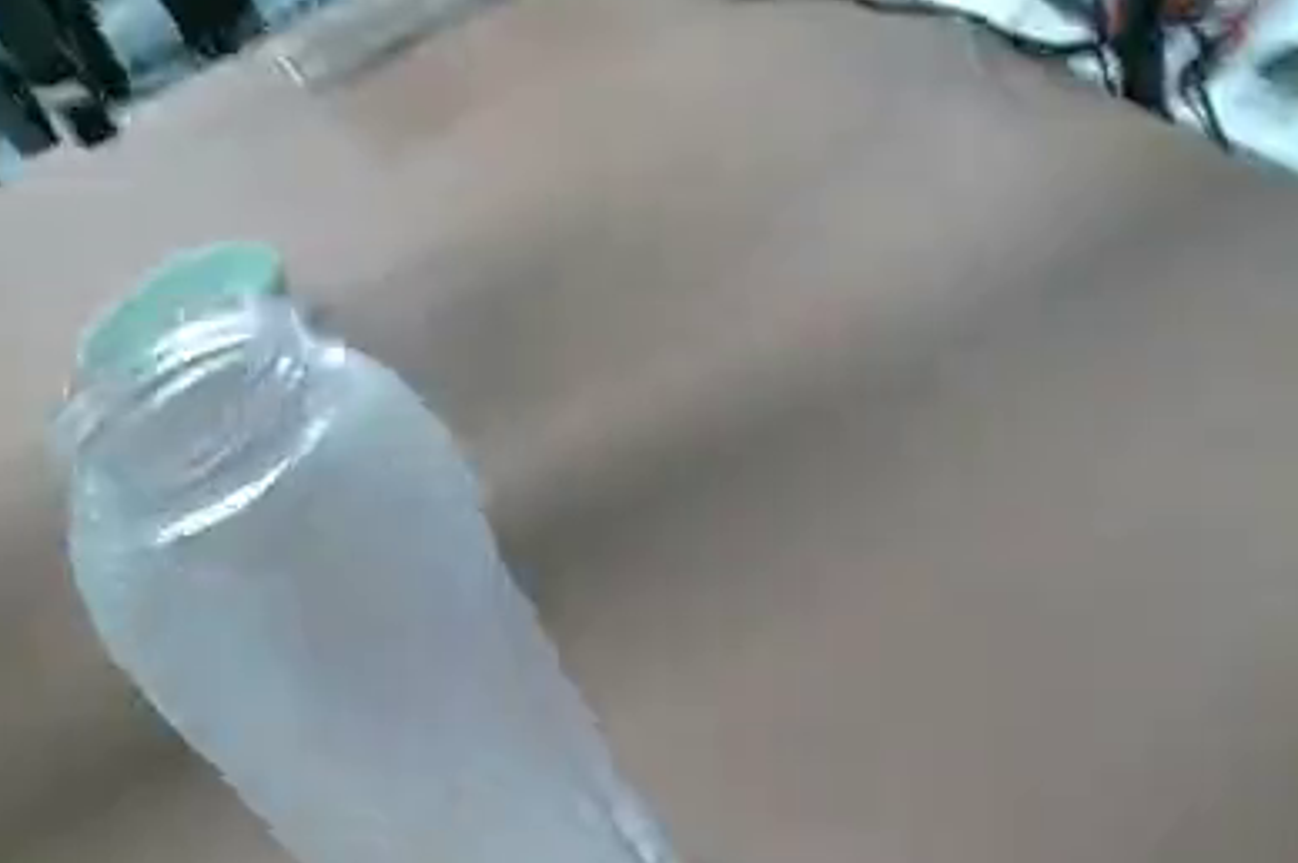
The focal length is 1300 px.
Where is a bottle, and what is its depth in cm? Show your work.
Position in the image: (379, 677)
Edge pixels: (251, 808), (511, 577)
Apparent size = sqrt((511 - 251)^2 + (808 - 577)^2) = 348 px
Physical size ≈ 7.9 cm
Distance = focal length * physical size / apparent size = 1300 * 7.9 / 348 = 29.5 cm
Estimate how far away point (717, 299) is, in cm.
66.7
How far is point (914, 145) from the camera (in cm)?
70.8
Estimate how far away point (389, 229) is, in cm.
88.0
